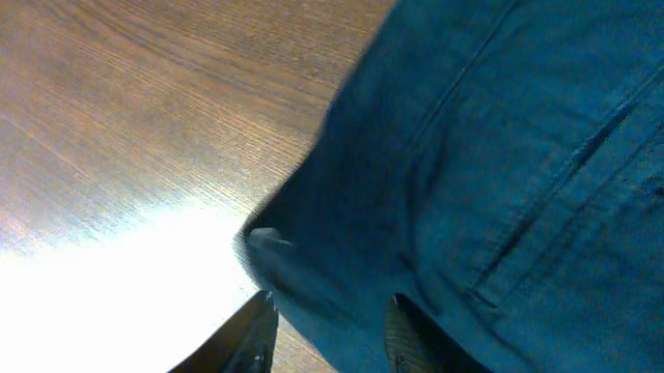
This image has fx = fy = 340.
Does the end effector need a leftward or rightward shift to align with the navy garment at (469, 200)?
right
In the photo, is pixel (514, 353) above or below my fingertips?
below
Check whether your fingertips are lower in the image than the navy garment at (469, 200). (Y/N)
Y
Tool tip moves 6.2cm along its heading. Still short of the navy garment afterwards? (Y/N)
Y
